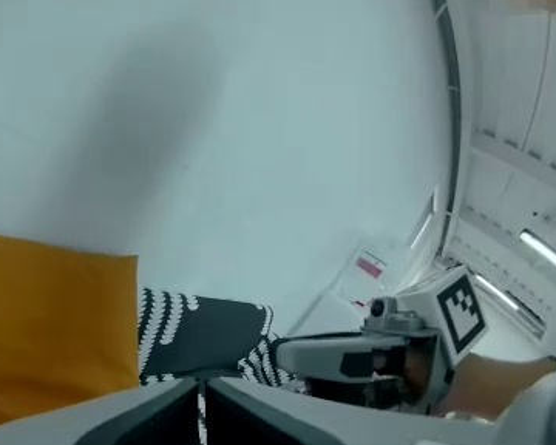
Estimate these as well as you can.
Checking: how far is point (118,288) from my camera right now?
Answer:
405 millimetres.
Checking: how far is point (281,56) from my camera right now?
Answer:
636 millimetres.
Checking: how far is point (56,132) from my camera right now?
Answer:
310 millimetres.
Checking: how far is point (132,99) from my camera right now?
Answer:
405 millimetres.
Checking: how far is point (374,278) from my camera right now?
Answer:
1403 millimetres.
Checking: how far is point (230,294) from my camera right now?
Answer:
876 millimetres.
